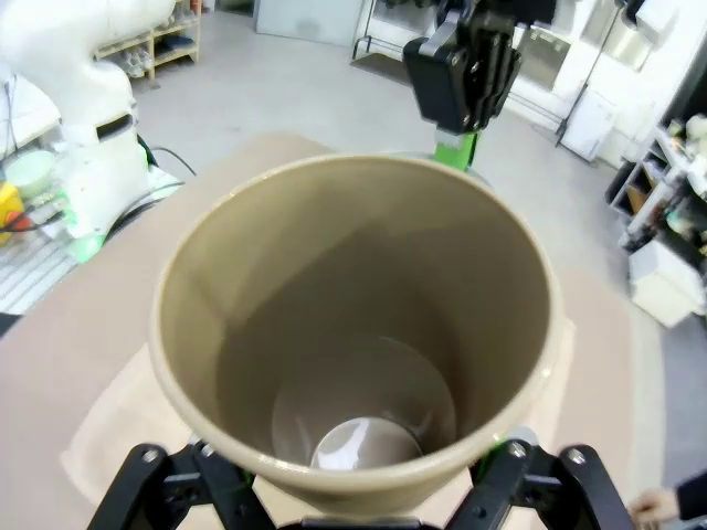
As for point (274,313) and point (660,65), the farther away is point (660,65).
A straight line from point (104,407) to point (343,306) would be 23.4cm long.
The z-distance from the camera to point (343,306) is 14.2cm.
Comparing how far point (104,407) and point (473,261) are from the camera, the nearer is point (473,261).
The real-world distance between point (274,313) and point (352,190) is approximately 4.8cm.
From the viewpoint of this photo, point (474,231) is 10.7cm away.
